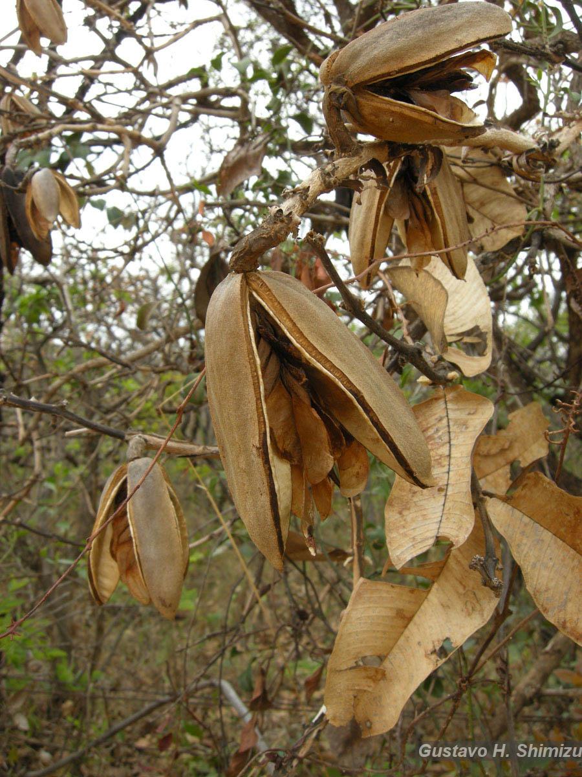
Of the two, the dried brown leaf at (401, 638) and the open woody capsule at (298, 406), which is closest to the camera?
open woody capsule
Is the surface at (420, 215) located more distant from the camera compared to the surface at (335, 342)? Yes or no?
yes
i need the depth for the surface at (452, 526)
(Unit: cm) Roughly is fine. Digits only.
34
For this image, determine the depth of the surface at (108, 561). (Unit: cm) Roughly is fine. Digits only.
41
